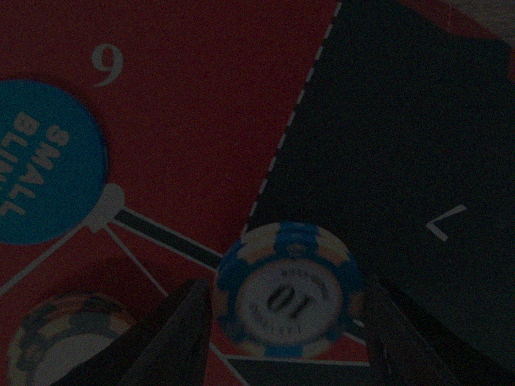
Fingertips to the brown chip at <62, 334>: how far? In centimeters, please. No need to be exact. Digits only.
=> 6
